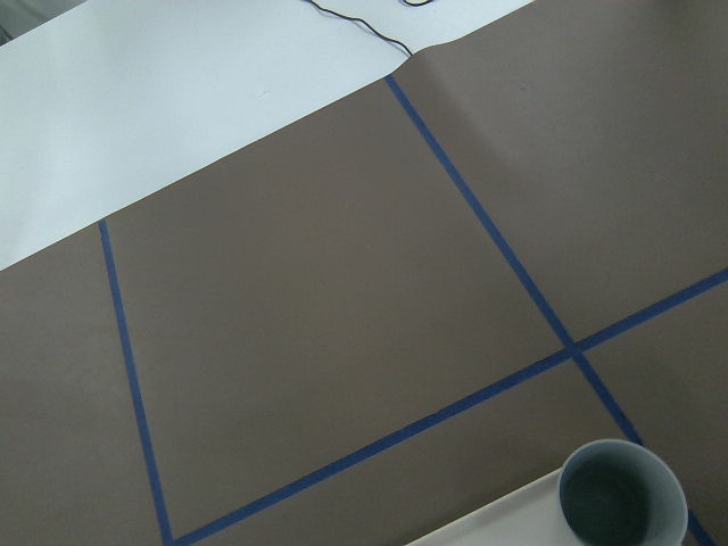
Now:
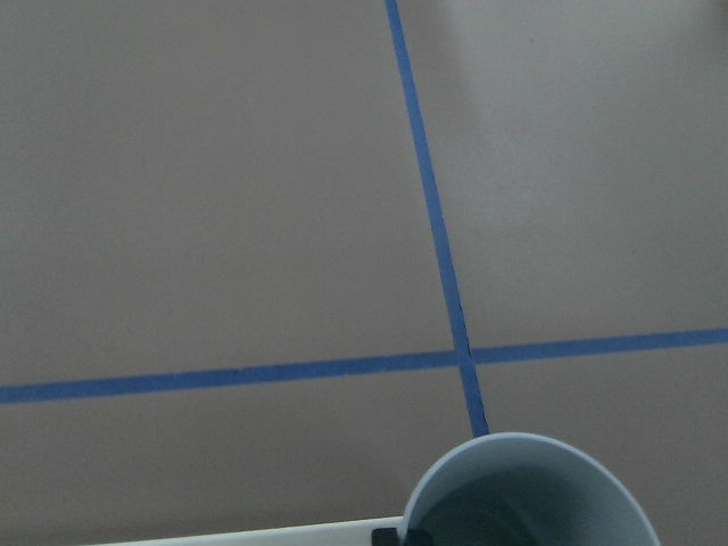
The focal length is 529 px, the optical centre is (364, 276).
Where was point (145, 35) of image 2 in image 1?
[267, 216]
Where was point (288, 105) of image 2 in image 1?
[380, 223]
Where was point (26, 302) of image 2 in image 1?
[297, 421]
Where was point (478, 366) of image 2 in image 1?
[585, 352]
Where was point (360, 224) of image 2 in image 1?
[466, 288]
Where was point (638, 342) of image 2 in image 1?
[687, 292]
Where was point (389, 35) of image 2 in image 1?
[421, 137]
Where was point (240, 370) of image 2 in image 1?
[438, 413]
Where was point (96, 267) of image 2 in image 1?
[323, 385]
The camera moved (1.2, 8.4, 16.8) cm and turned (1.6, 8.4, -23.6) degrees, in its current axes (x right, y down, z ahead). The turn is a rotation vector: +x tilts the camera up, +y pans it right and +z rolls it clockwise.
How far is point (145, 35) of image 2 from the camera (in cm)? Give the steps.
Match in image 1: (267, 216)
Lens distortion: small
Corrected for the turn = (267, 216) rotated by (-1.6, -8.4, 23.6) degrees = (218, 178)
Parallax in y = 178 - 35 = 143 px
Pixels from centre = 178 - 276 = -98 px
Depth = (focal length * move down - pixels from centre * move ahead) / parallax = (529 * 8.4 - (-98) * 16.8) / 143 = (4443.6 - (-1646.4)) / 143 = 6090 / 143 = 42.6 cm
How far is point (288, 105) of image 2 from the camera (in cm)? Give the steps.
Match in image 1: (380, 223)
Lens distortion: small
Corrected for the turn = (380, 223) rotated by (-1.6, -8.4, 23.6) degrees = (321, 232)
Parallax in y = 232 - 105 = 127 px
Pixels from centre = 232 - 276 = -44 px
Depth = (focal length * move down - pixels from centre * move ahead) / parallax = (529 * 8.4 - (-44) * 16.8) / 127 = (4443.6 - (-739.2)) / 127 = 5182.8 / 127 = 40.8 cm
